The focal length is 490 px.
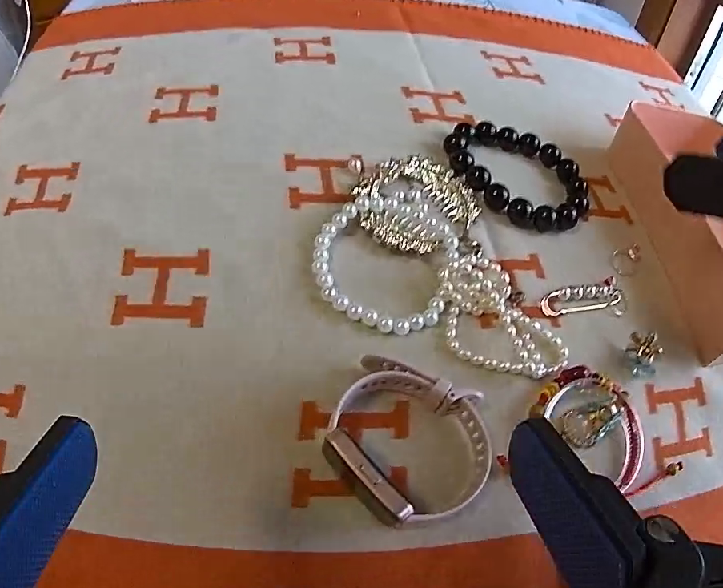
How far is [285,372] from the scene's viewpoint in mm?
208

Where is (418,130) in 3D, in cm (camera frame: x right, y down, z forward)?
(3.8, -10.4, 30.5)

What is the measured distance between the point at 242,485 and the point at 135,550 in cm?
5.2

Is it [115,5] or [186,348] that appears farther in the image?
[115,5]

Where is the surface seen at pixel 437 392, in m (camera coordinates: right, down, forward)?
(0.033, 0.041, 0.204)

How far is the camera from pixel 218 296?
8.81 inches

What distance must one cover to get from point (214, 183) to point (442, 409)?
0.17 m

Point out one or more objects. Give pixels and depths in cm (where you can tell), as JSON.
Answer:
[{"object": "small ring", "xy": [625, 259]}, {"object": "orange-and-cream blanket", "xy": [174, 155], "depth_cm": 27.1}, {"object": "pink watch", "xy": [401, 447], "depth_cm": 19.7}]

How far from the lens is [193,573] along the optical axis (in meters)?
0.16

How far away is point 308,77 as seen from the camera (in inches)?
12.88

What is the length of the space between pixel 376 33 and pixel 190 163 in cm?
21.3

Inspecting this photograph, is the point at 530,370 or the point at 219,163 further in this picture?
the point at 219,163

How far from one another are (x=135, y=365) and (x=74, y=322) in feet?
0.14

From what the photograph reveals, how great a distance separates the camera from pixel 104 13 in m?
0.37

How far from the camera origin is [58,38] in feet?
1.14

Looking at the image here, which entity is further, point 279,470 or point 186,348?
point 186,348

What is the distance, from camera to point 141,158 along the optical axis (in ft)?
0.88

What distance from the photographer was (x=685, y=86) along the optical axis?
1.392ft
